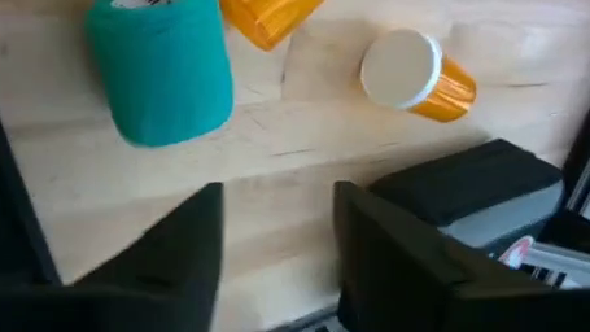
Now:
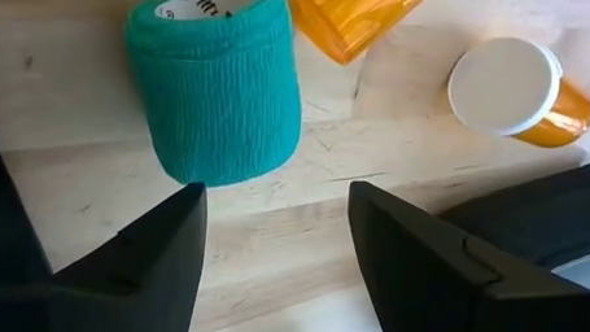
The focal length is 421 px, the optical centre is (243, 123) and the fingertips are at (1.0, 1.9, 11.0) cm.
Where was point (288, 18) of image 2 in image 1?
[217, 5]
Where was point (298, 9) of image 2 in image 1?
[229, 6]
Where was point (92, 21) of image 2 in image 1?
[57, 16]
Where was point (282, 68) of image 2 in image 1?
[213, 43]
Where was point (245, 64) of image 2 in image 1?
[184, 39]
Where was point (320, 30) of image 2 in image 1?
[248, 23]
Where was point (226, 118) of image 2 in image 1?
[170, 85]
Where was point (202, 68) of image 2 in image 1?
[150, 42]
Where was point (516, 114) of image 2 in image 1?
[410, 90]
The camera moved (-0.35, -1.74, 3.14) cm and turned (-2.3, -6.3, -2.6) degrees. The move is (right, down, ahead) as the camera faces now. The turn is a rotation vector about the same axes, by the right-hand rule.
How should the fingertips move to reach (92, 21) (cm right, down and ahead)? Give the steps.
Same point in image 1: (57, 16)
Lens distortion: small
Without the rotation = (57, 16) rotated by (2.3, 6.3, 2.6) degrees = (113, -5)
Shift in y = -5 − 21 = -26 px
Pixels from centre = -5 − 123 = -128 px
Depth = (focal length × move down − pixels from centre × move ahead) ÷ shift = (421 × (-1.74) − (-128) × 3.14) ÷ (-26) = (-732.54 − (-401.92)) ÷ (-26) = -330.62 ÷ (-26) = 12.7 cm
Right of the camera = (x − centre x) × depth ÷ focal length = (92 − 243) × 12.7 ÷ 421 = -4.6 cm
Down from the camera = (y − centre y) × depth ÷ focal length = (21 − 123) × 12.7 ÷ 421 = -3.1 cm
From the fingertips = (right, down, depth) − fingertips = (-4.6, -3.1, 12.7) − (1.0, 1.9, 11.0) = (-5.6, -5.0, 1.7) cm
Between the fingers? no
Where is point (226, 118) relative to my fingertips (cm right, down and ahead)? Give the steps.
Same point in image 1: (170, 85)
Lens distortion: small
Without the rotation = (170, 85) rotated by (2.3, 6.3, 2.6) degrees = (219, 66)
Shift in y = 66 − 118 = -52 px
Pixels from centre = 66 − 123 = -57 px
Depth = (focal length × move down − pixels from centre × move ahead) ÷ shift = (421 × (-1.74) − (-57) × 3.14) ÷ (-52) = (-732.54 − (-178.98)) ÷ (-52) = -553.56 ÷ (-52) = 10.6 cm
Right of the camera = (x − centre x) × depth ÷ focal length = (226 − 243) × 10.6 ÷ 421 = -0.4 cm
Down from the camera = (y − centre y) × depth ÷ focal length = (118 − 123) × 10.6 ÷ 421 = -0.1 cm
From the fingertips = (right, down, depth) − fingertips = (-0.4, -0.1, 10.6) − (1.0, 1.9, 11.0) = (-1.4, -2.0, -0.4) cm
Between the fingers? no
